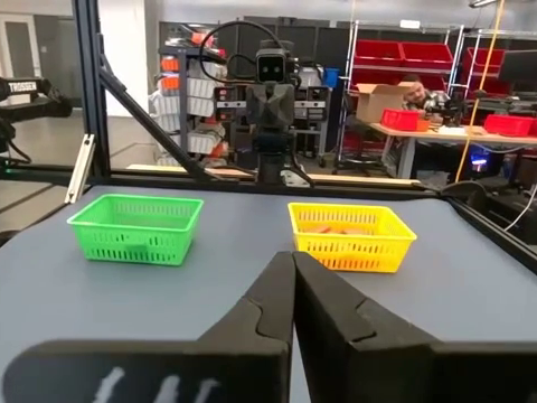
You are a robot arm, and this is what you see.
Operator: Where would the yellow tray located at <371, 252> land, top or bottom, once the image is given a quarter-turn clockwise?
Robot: bottom
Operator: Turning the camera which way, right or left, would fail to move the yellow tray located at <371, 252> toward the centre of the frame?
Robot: left
